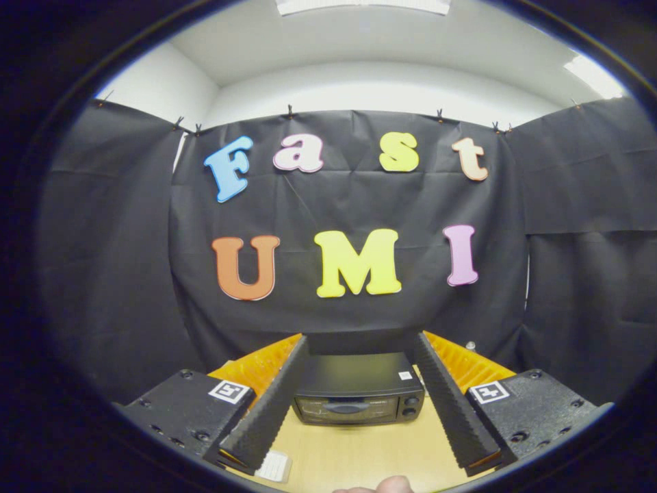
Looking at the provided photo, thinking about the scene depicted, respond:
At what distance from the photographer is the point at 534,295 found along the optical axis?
0.713 meters

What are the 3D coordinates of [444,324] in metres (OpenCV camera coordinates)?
(0.481, 0.380, 0.804)

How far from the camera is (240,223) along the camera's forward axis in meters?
0.911

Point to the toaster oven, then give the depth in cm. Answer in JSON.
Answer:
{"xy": [358, 388], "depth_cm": 40.7}

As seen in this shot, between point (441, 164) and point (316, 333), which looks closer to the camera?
point (316, 333)

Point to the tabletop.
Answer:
(359, 452)

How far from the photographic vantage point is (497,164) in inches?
34.66

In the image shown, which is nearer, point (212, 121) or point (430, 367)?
point (430, 367)

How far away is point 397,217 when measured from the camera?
2.973 feet

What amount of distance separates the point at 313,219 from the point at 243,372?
83.7 centimetres

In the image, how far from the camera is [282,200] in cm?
92.0

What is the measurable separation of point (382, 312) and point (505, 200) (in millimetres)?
881

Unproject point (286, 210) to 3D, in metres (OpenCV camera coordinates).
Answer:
(-0.178, -0.170, 0.913)

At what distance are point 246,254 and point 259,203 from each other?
0.254m

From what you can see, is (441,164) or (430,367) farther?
(441,164)

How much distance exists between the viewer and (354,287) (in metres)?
0.844

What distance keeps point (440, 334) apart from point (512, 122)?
5.465ft

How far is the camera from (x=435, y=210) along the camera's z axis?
0.892 meters

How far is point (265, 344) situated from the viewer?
2.630ft
